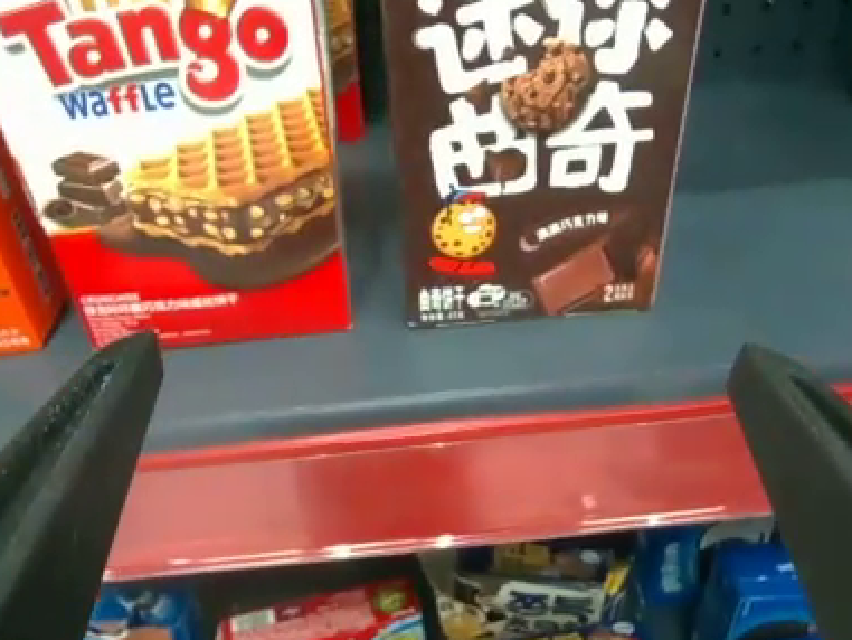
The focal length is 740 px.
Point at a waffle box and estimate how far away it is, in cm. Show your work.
Location: (155, 86)
Edge pixels: (23, 173), (331, 145)
Apparent span = sqrt((331 - 23)^2 + (173 - 145)^2) = 309 px
Real span: about 9.6 cm
Depth = focal length * real span / apparent span = 740 * 9.6 / 309 = 23.0 cm
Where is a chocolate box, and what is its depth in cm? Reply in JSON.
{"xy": [537, 79], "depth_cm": 21.1}
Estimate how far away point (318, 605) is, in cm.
58.6
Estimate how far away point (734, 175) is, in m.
0.352
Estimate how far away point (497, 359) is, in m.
0.253
